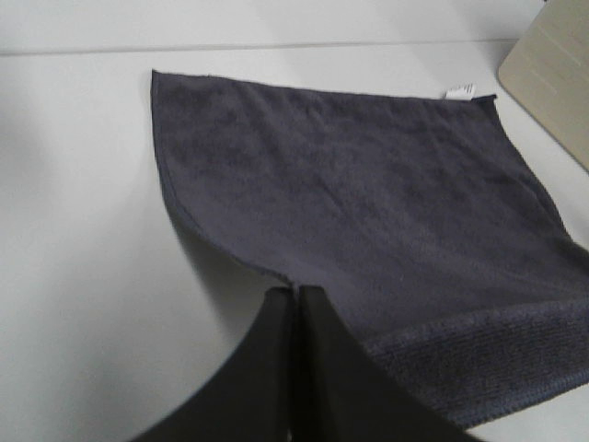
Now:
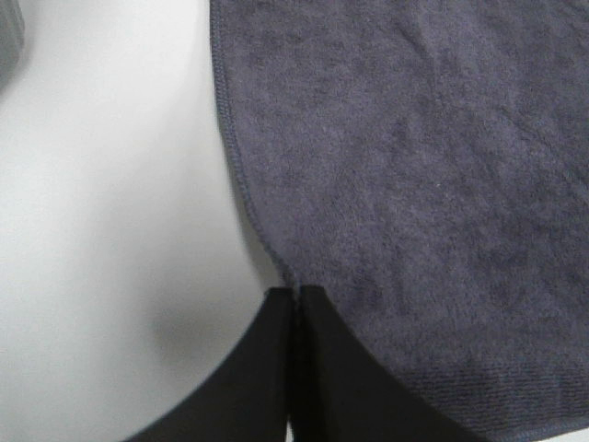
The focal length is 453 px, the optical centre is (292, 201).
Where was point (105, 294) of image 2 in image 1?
out of view
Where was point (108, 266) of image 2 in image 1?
out of view
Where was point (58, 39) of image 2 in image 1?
out of view
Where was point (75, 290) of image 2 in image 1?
out of view
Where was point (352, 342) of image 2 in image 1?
on the gripper
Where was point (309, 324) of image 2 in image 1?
on the gripper
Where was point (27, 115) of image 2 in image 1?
out of view
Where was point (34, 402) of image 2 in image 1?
out of view
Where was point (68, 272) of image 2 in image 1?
out of view
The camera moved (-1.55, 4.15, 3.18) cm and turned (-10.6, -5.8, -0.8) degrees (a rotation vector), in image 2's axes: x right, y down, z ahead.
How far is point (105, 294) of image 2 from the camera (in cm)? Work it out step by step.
Match in image 1: out of view, so can't triangulate
Estimated depth ≈ 18.2 cm
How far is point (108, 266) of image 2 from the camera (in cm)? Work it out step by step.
Match in image 1: out of view, so can't triangulate
Estimated depth ≈ 18.7 cm
